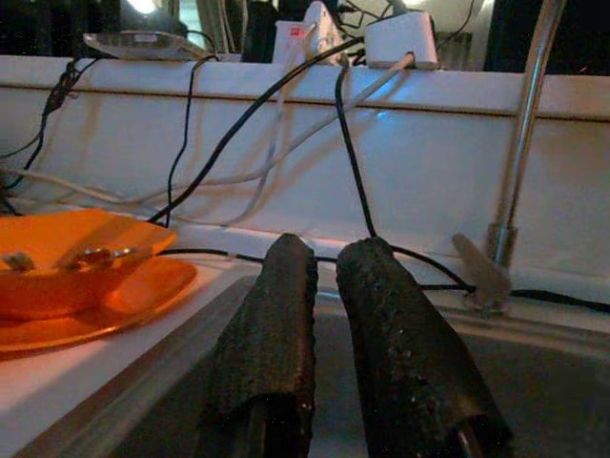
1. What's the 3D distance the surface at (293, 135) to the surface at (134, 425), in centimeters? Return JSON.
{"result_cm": 32.5}
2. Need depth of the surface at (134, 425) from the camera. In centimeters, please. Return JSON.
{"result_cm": 21.4}
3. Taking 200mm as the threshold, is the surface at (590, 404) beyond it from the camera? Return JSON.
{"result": true}
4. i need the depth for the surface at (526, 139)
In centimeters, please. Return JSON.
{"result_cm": 35.4}
